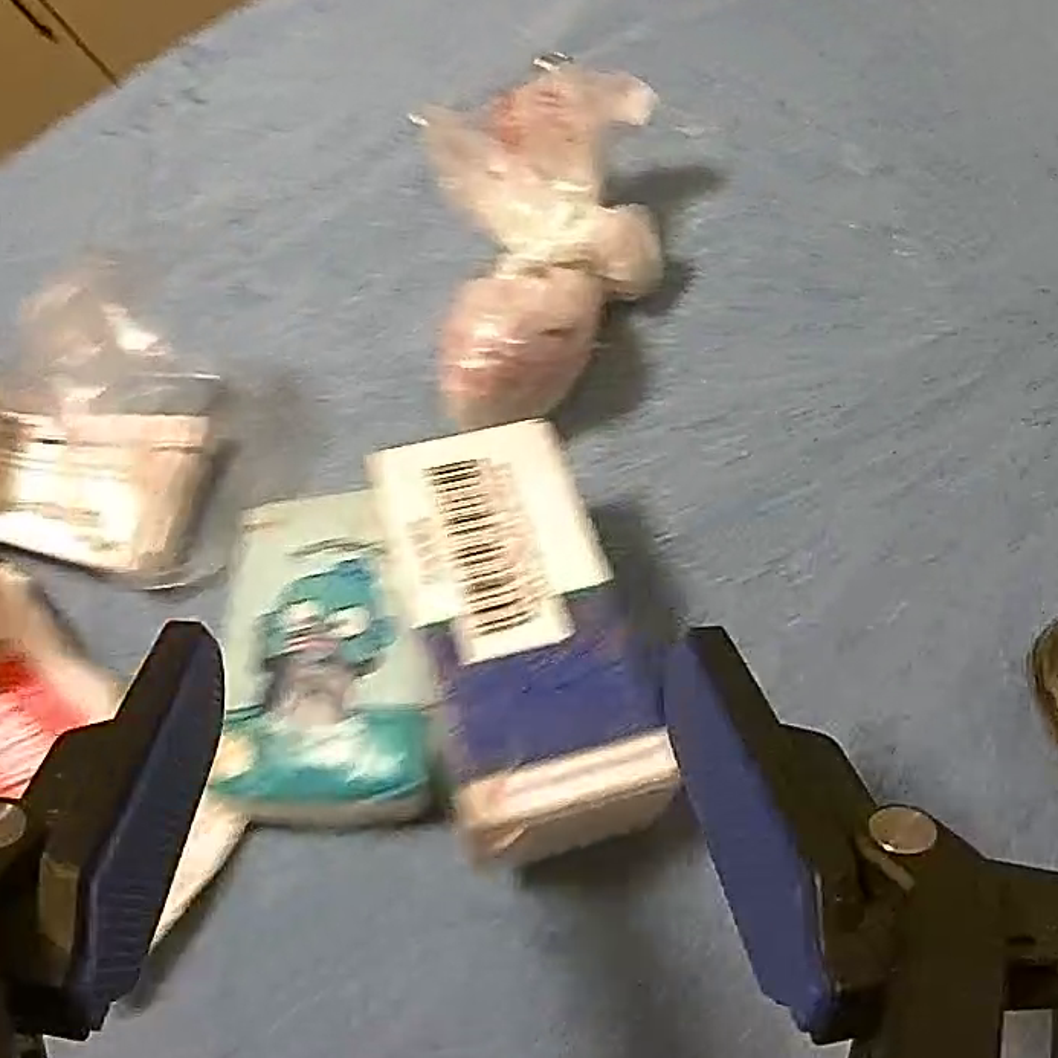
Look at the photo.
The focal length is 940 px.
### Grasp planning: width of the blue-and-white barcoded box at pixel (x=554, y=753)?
I'd put it at 0.034 metres.

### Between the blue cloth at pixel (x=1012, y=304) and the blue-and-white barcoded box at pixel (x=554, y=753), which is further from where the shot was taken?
The blue cloth is further away.

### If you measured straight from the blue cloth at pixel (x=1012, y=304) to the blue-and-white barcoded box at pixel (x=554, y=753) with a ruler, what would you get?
They're about 0.144 metres apart.

